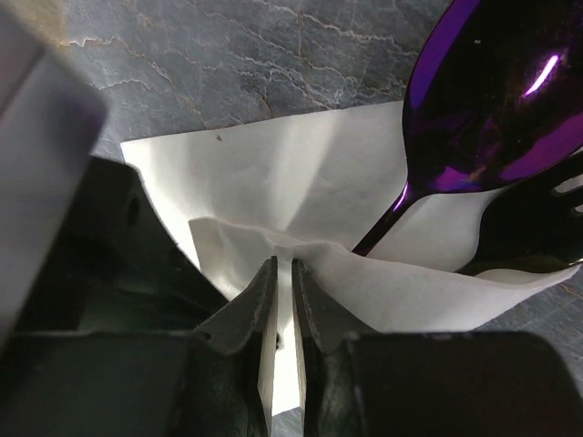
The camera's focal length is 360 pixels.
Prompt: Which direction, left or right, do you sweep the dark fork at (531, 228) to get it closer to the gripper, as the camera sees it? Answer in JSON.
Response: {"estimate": "left"}

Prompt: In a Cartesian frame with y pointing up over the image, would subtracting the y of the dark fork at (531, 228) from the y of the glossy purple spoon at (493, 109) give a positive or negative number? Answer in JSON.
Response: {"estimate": "positive"}

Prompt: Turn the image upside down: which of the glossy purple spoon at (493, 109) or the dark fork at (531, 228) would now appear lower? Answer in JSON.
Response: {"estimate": "the glossy purple spoon"}

